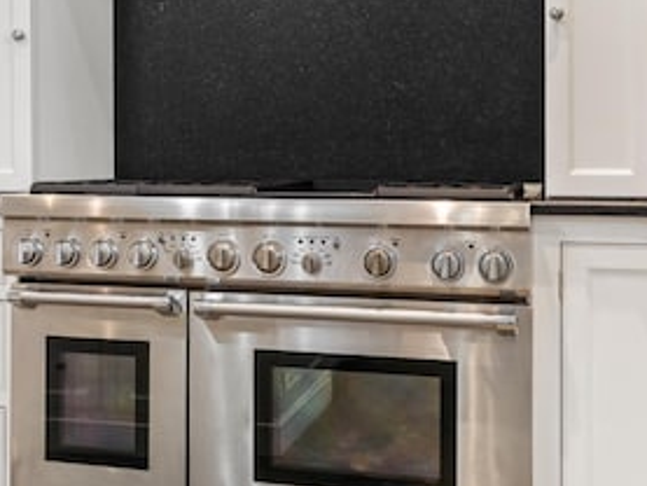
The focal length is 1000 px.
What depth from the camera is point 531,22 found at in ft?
8.95

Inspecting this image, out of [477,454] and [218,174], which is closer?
[477,454]

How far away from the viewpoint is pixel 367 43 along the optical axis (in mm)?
2843

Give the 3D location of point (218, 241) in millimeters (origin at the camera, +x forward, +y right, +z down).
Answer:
(2334, -247, -4)

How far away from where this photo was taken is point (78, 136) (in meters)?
2.85

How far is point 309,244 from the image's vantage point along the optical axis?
7.49ft

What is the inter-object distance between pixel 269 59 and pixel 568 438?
4.43 feet

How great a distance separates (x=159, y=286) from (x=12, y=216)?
43cm

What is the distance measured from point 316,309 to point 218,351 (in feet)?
0.88

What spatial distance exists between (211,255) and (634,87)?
1.03m

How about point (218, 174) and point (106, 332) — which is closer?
point (106, 332)

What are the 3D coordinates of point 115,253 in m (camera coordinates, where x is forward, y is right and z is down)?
(2.40, -0.50, 0.02)

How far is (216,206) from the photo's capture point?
232 cm

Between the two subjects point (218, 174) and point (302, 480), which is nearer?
point (302, 480)

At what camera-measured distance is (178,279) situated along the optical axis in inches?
93.7

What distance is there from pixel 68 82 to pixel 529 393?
1.51 metres

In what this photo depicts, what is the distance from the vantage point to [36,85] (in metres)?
2.64

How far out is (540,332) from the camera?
2.27 metres

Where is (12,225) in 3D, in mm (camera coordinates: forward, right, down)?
(2485, -786, -44)

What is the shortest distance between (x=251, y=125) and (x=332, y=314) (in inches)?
34.7

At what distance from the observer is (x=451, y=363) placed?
226cm
